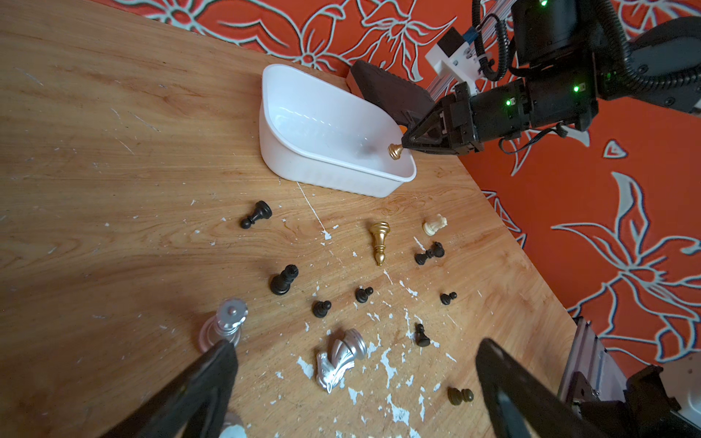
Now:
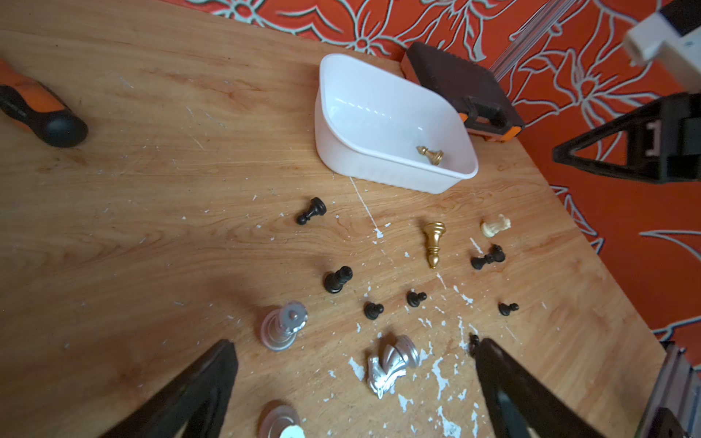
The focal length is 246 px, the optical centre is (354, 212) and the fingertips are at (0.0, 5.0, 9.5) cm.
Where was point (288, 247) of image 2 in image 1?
[231, 252]
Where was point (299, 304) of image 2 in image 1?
[239, 300]
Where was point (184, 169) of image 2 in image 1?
[108, 174]
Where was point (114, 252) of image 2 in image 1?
[13, 264]
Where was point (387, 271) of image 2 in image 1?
[335, 270]
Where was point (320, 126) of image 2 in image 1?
[264, 133]
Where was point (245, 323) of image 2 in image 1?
[180, 332]
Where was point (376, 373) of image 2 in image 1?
[324, 368]
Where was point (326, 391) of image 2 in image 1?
[273, 393]
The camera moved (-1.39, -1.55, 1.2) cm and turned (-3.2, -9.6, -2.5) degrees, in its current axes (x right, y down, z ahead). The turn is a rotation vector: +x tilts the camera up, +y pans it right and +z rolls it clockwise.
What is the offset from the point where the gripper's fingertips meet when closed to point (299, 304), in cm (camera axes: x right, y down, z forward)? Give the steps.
In image 1: (239, 300)
Lens distortion: small
Without the rotation = (239, 300) rotated by (3.2, 9.6, 2.5) degrees = (284, 276)
Parallax in y = 276 - 304 = -28 px
Pixels from centre = 276 - 212 = 64 px
Depth = (focal length × move down - pixels from centre × move ahead) / parallax = (246 × (-1.55) - 64 × 1.2) / (-28) = (-381.3 - 76.8) / (-28) = -458.1 / (-28) = 16.4 cm
Right of the camera ≈ -3.7 cm
Down from the camera ≈ 5.8 cm
From the fingertips = (right, down, depth) - fingertips = (-3.7, 5.8, 16.4) - (0.0, 5.0, 9.5) = (-3.7, 0.8, 6.9) cm
Would the fingertips close on that exact spot? no
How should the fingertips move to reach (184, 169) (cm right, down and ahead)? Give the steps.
In image 1: (108, 174)
Lens distortion: small, but non-square pixels can throw off triangulation
Depth by eye ≈ 24.2 cm
Right of the camera ≈ -16.8 cm
Down from the camera ≈ -3.9 cm
From the fingertips = (right, down, depth) - fingertips = (-16.8, -3.9, 24.2) - (0.0, 5.0, 9.5) = (-16.8, -8.9, 14.7) cm
Would the fingertips close on that exact spot? no
